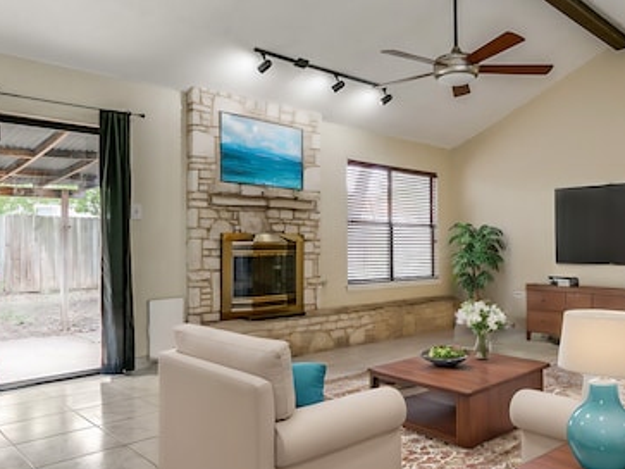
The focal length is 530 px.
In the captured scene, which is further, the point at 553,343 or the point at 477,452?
the point at 553,343

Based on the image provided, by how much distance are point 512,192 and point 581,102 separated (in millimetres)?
1523

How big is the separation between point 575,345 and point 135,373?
4.55m

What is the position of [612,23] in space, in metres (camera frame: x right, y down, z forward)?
(3.42, -2.40, 5.96)

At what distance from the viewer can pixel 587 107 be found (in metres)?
6.91

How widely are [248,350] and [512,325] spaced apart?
6.43 meters

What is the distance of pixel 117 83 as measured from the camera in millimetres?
5584

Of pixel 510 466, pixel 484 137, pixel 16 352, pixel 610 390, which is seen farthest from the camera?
pixel 484 137

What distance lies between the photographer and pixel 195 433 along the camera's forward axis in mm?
2389

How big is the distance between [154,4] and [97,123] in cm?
141

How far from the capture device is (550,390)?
14.5 feet

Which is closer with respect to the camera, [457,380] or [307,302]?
[457,380]

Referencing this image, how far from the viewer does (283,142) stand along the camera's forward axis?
21.3 ft

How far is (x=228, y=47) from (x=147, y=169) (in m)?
1.51

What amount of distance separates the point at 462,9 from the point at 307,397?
180 inches

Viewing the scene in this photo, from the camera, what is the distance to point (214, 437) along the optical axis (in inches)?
88.9

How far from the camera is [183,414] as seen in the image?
249cm

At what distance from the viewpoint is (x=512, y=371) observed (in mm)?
3720

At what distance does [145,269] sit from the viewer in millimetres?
5635

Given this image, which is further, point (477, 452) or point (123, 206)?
point (123, 206)

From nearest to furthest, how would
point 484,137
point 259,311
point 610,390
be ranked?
1. point 610,390
2. point 259,311
3. point 484,137

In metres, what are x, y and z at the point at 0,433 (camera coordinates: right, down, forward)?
(-2.17, 1.40, 3.83)

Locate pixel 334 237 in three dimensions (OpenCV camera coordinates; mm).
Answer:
(317, 44, 7175)
